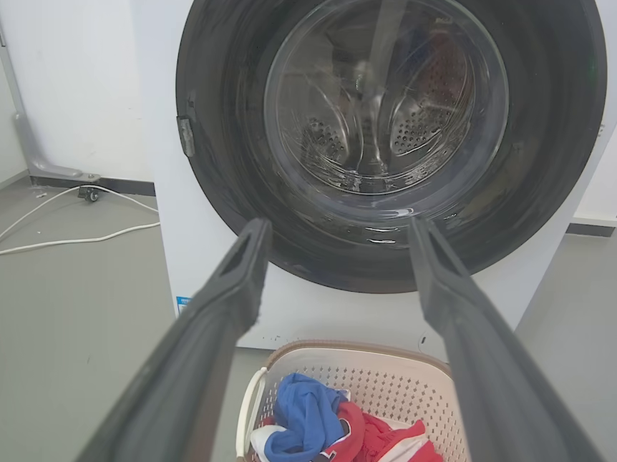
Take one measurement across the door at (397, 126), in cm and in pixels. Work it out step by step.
Physical span ≈ 49.6 cm
Edge pixels: (177, 126), (598, 126)
Span in the image = 598 - 177 = 421 px
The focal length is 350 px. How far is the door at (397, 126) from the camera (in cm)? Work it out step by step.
Distance from the camera = focal length * physical span / span in the image = 350 * 49.6 / 421 = 41.2 cm
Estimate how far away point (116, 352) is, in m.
0.657
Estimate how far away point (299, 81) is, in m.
0.455
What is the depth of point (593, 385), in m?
0.706
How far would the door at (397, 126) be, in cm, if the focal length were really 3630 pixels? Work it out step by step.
Distance from the camera = focal length * physical span / span in the image = 3630 * 49.6 / 421 = 427.7 cm
